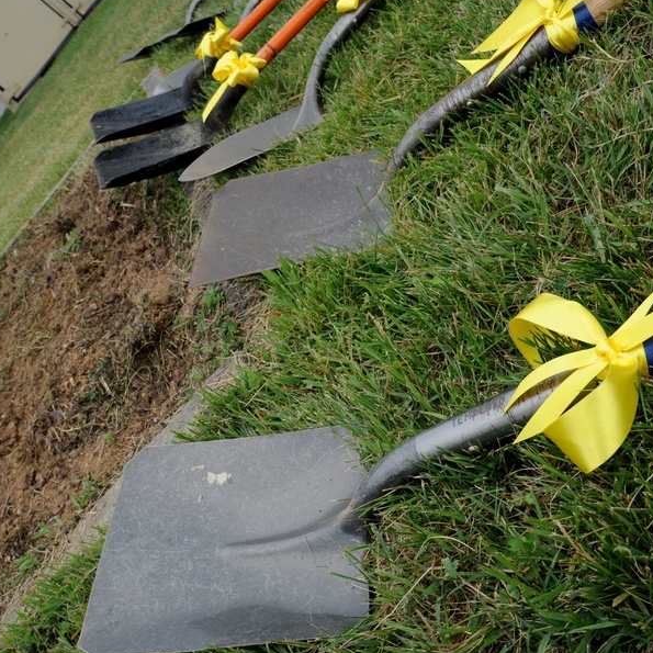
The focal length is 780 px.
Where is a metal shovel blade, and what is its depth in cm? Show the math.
Location: (229, 547)
Edge pixels: (89, 604), (361, 479)
Apparent size = √((361 - 89)² + (604 - 479)²) = 299 px
Real size ≈ 26.5 cm
Distance = focal length · real size / apparent size = 780 · 26.5 / 299 = 69.1 cm
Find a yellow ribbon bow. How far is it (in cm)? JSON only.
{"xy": [603, 362], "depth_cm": 51.1}
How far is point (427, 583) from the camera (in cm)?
57.4
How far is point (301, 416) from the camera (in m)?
0.750
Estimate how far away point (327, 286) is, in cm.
79.5
